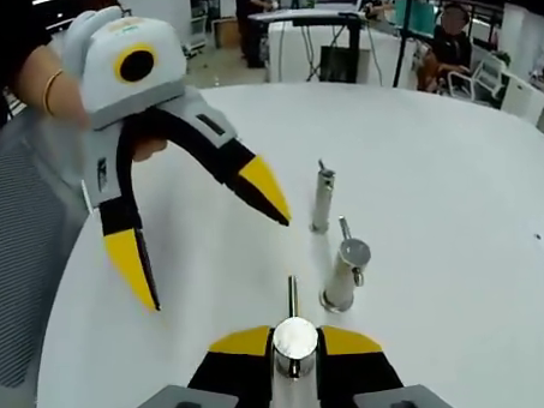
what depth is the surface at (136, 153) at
Around 0.188 meters.
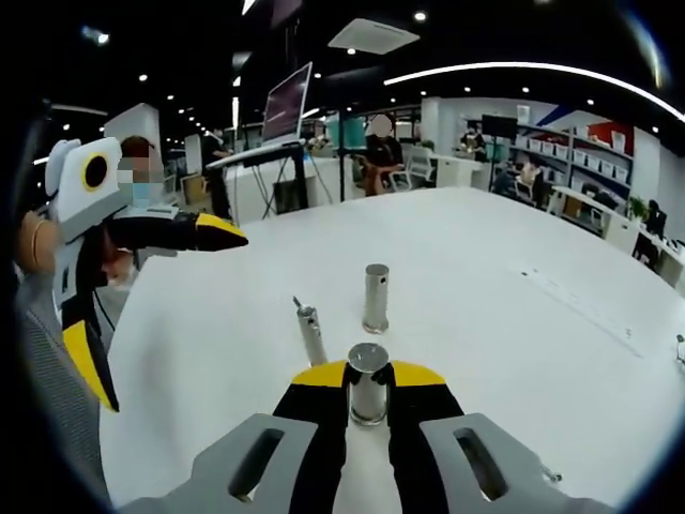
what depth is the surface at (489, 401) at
Around 0.130 meters.
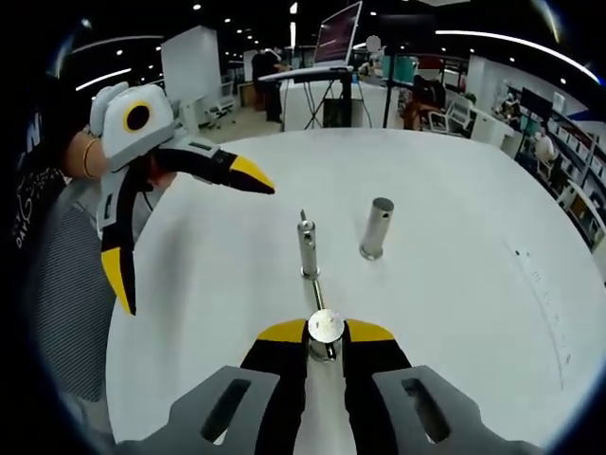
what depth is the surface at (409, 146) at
Around 0.424 meters.
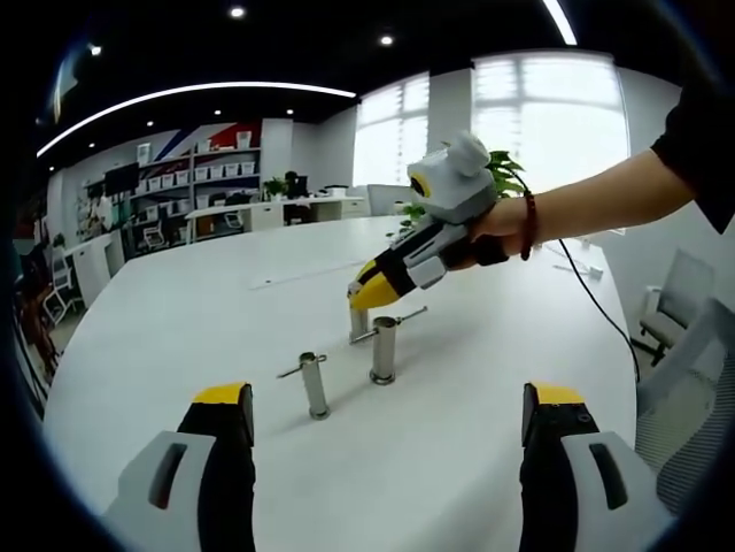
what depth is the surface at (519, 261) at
Around 0.644 meters.
